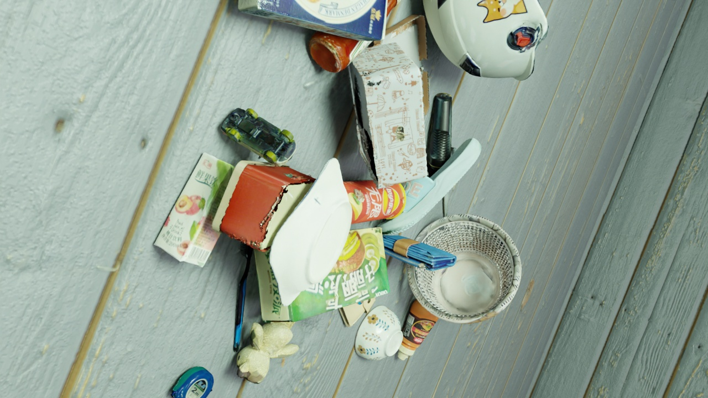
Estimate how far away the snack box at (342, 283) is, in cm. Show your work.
Endpoints: (259, 290), (387, 261)
Physical size ≈ 20.1 cm
Apparent size = √((387 - 259)² + (290 - 261)²) = 131 px
Focal length ≈ 510 px
Distance = focal length · physical size / apparent size = 510 · 20.1 / 131 = 78.3 cm
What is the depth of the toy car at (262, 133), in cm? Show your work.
Endpoints: (227, 114), (292, 155)
Physical size ≈ 9.1 cm
Apparent size = √((292 - 227)² + (155 - 114)²) = 77 px
Distance = focal length · physical size / apparent size = 510 · 9.1 / 77 = 60.3 cm
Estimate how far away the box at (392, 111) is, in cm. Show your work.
Endpoints: (389, 28), (396, 183)
Physical size ≈ 23.9 cm
Apparent size = √((396 - 389)² + (183 - 28)²) = 155 px
Distance = focal length · physical size / apparent size = 510 · 23.9 / 155 = 78.6 cm
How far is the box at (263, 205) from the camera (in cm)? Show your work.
Endpoints: (286, 166), (248, 245)
Physical size ≈ 10.7 cm
Apparent size = √((286 - 248)² + (245 - 166)²) = 88 px
Distance = focal length · physical size / apparent size = 510 · 10.7 / 88 = 62.0 cm
